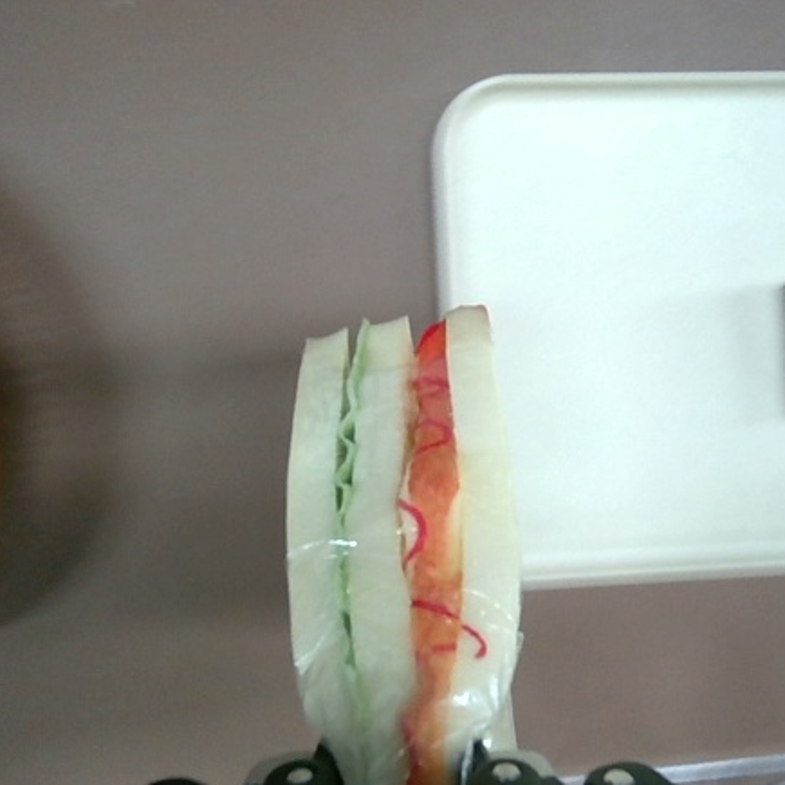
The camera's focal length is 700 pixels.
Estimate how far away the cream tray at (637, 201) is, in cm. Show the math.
Real span ≈ 27.2 cm
Edges: (751, 75), (759, 575)
Span in the image = √((759 − 751)² + (575 − 75)²) = 500 px
Distance = focal length × real span / span in the image = 700 × 27.2 / 500 = 38.1 cm
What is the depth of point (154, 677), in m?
0.41
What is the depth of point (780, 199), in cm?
35.6
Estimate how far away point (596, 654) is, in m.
0.43
